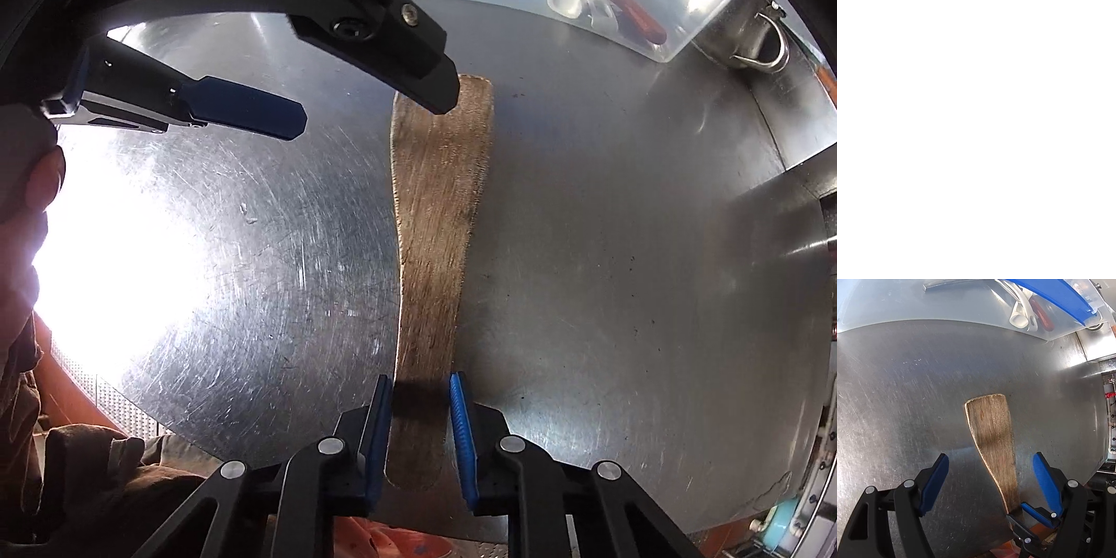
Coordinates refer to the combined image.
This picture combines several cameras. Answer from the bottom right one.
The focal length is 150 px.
A straight line from the worn wooden spatula @ (993,432) to the steel table @ (884,384) would be fourteen centimetres long.
A straight line from the spot at pixel (883,434) to the spot at pixel (995,402) would be thirteen centimetres long.
A straight line from the spot at pixel (1089,389) to the spot at pixel (933,383) would be thirty-nine centimetres long.
A straight line from the spot at pixel (1095,474) to the spot at pixel (913,373) would be two hundred forty-five centimetres long.
The worn wooden spatula @ (993,432) and the steel table @ (884,384) differ in depth, and the closer of them is the steel table.
